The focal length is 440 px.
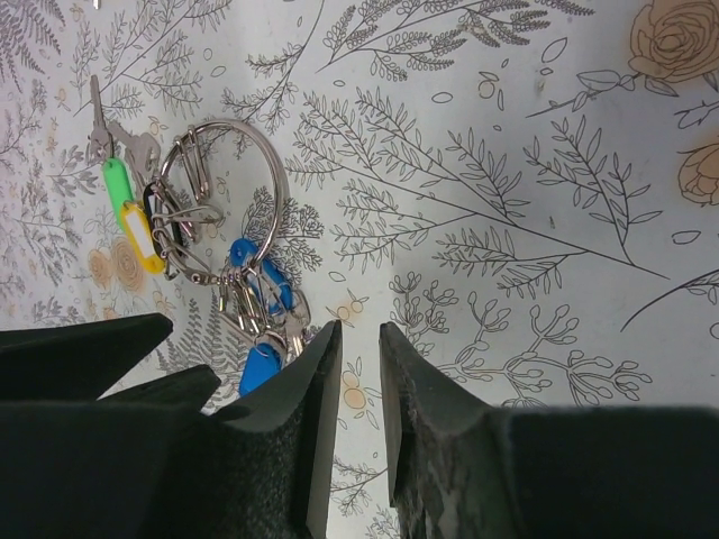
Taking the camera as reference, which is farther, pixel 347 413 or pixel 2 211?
pixel 2 211

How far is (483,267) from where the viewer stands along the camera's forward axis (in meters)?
0.17

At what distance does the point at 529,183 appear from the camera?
15.2 cm

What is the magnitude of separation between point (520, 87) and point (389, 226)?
0.234ft

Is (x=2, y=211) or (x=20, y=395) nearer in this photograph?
(x=20, y=395)

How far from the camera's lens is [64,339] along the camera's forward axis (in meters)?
0.17

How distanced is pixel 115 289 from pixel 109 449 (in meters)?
0.33

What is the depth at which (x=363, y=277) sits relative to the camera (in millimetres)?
198

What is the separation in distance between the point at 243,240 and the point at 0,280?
36.9 cm

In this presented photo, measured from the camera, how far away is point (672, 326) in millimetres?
137

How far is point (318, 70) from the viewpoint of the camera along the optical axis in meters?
0.19

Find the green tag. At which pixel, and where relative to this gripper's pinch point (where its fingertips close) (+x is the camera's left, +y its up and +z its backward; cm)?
(116, 179), offset (16.0, 8.1, -13.4)

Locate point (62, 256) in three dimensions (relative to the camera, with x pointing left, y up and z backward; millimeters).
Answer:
(246, 15, -355)

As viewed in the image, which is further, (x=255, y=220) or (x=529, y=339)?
(x=255, y=220)

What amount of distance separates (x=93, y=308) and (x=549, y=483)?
387 mm

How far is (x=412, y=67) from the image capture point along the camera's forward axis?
166mm

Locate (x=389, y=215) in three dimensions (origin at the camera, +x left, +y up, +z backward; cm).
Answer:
(-1.1, 2.5, -18.4)

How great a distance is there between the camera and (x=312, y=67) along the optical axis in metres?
0.19
